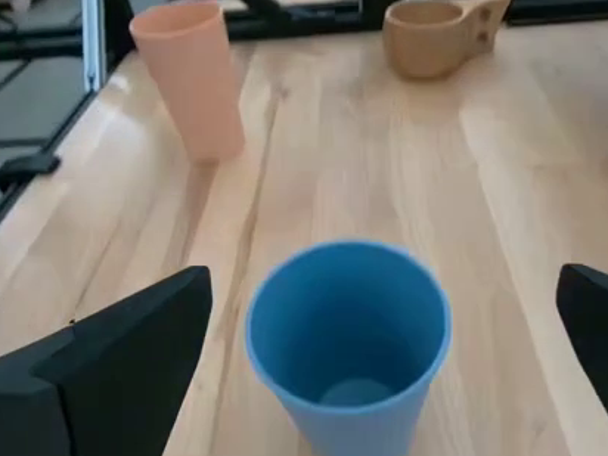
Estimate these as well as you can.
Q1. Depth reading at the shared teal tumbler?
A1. 24 centimeters

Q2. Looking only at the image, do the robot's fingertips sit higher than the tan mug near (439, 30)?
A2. no

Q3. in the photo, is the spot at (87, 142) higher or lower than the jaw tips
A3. higher

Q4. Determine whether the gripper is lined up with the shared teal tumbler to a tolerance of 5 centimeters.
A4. no

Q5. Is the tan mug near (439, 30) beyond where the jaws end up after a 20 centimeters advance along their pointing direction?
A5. yes

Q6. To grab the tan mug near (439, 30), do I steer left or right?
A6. right

